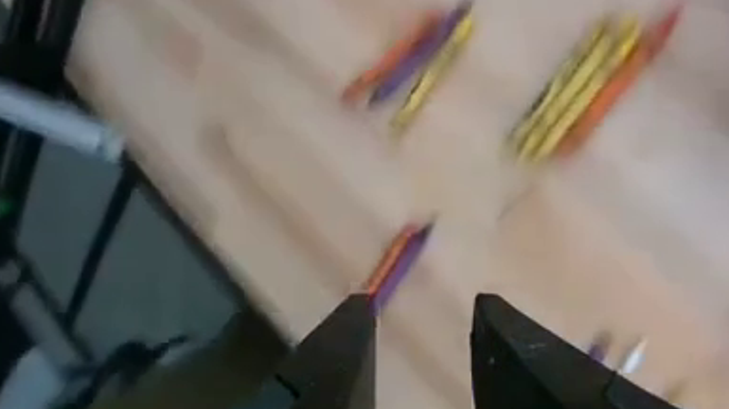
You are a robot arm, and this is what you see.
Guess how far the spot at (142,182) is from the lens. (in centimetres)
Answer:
57.0
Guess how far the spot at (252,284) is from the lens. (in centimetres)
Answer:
50.5
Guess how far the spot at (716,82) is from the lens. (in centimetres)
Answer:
29.7
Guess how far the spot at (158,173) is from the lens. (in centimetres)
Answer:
55.3
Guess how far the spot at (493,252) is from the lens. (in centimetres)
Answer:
37.9
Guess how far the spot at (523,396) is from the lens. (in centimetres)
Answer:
7.9
